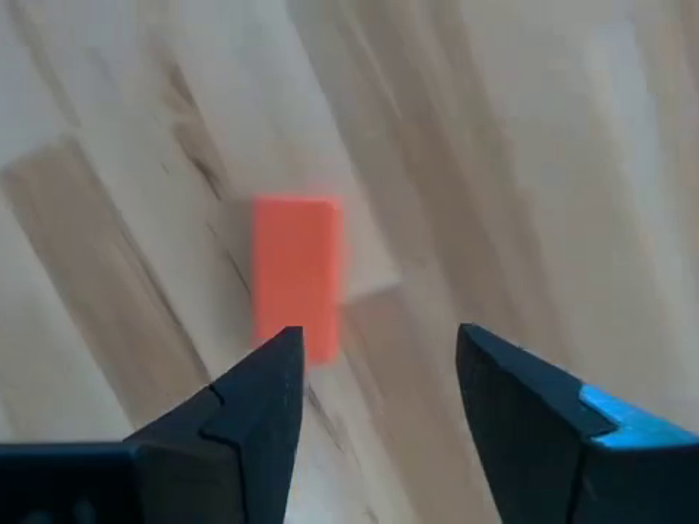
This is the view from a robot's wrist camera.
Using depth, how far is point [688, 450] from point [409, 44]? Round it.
6 inches
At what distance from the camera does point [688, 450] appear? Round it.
2 inches.
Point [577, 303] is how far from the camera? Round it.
Roughly 7 inches from the viewpoint.
